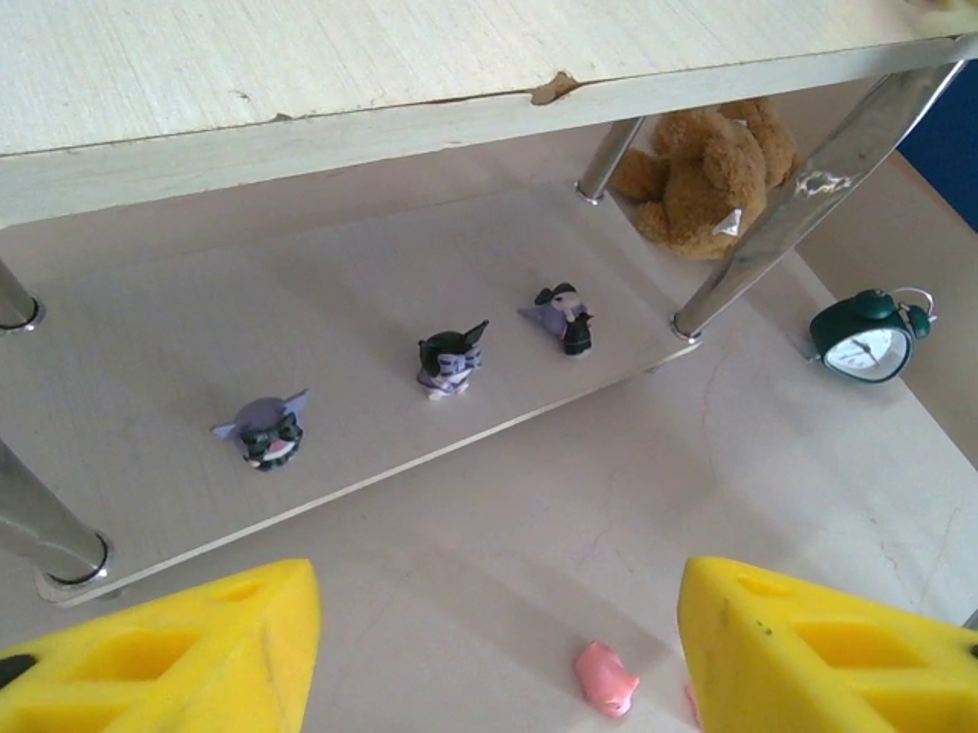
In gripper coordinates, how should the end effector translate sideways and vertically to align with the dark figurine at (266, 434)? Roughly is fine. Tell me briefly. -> Shift 12 centimetres to the left and 10 centimetres down.
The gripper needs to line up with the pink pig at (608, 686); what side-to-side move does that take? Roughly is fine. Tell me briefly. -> Maybe 8 centimetres to the right.
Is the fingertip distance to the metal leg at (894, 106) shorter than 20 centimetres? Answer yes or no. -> No.
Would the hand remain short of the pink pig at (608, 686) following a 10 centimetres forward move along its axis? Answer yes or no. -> Yes.
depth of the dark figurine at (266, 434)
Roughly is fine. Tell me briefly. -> Roughly 32 centimetres.
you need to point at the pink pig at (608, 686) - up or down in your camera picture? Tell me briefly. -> Down from the camera's view.
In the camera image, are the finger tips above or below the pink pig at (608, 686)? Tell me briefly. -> The finger tips appear above the pink pig at (608, 686) in the camera image.
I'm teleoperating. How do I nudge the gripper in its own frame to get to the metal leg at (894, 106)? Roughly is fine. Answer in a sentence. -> The gripper should go 23 centimetres to the right, 6 centimetres up and 30 centimetres forward.
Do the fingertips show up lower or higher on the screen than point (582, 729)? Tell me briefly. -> In the shot, the fingertips appear higher than point (582, 729).
